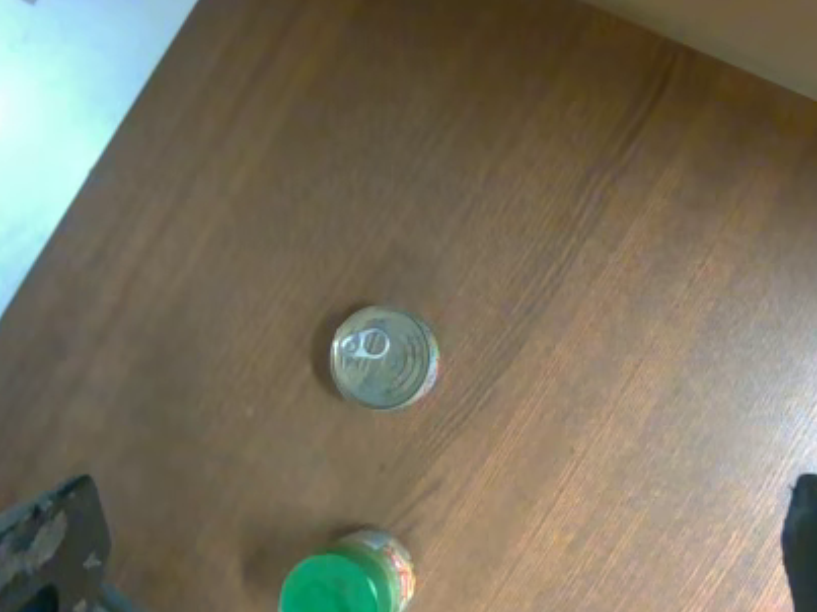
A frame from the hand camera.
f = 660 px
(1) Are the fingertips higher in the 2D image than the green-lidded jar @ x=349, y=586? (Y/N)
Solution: Y.
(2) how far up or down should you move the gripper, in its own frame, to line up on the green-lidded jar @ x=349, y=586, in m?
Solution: You'd move 0.270 metres down.
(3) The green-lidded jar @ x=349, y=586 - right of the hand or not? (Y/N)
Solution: N
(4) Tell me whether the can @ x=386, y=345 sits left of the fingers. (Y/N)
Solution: Y
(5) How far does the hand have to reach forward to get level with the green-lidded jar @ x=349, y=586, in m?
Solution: 0.210 metres.
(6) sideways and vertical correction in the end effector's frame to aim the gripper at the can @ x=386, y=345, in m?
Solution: Go 0.048 metres left and 0.176 metres down.
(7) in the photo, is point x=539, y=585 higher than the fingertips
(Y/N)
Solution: N.
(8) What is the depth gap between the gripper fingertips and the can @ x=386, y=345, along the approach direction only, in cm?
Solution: 33.7 centimetres from the fingertips.
